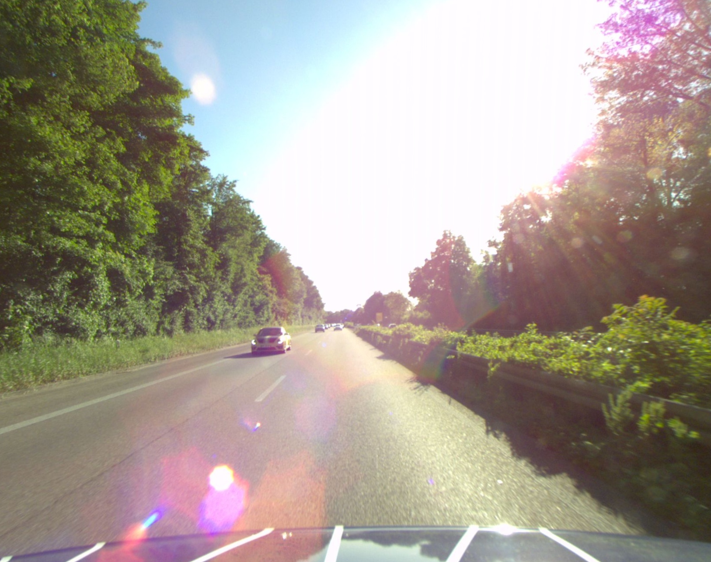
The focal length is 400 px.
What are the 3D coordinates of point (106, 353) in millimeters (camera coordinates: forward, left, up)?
(14954, 9749, -2842)

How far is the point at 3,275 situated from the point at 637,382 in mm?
20550

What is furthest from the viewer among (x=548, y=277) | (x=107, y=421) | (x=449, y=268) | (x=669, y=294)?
(x=449, y=268)

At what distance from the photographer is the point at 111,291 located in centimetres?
2092

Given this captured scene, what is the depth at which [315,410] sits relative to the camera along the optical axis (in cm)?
744

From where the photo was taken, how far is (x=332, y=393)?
9.25 m

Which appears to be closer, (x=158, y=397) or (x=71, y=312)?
(x=158, y=397)

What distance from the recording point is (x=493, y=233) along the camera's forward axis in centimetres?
4832

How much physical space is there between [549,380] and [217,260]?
109 ft

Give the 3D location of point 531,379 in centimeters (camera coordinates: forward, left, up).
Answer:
(591, -262, -149)

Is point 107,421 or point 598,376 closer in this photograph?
point 598,376

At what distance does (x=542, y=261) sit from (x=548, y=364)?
3214cm

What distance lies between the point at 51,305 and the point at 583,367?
1909cm

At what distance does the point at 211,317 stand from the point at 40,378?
2579 cm

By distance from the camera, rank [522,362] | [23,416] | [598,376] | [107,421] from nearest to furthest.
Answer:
[598,376], [522,362], [107,421], [23,416]

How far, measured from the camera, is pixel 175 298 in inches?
1133

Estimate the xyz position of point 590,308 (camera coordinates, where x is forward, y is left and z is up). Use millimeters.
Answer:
(30535, -17530, -2173)

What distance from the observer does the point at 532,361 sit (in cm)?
649

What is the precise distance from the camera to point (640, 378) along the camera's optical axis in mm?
4549

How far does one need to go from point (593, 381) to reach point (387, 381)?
6.51 m

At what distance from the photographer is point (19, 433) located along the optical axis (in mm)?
6181

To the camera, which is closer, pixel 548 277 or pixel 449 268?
pixel 548 277

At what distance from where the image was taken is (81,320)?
1705 cm
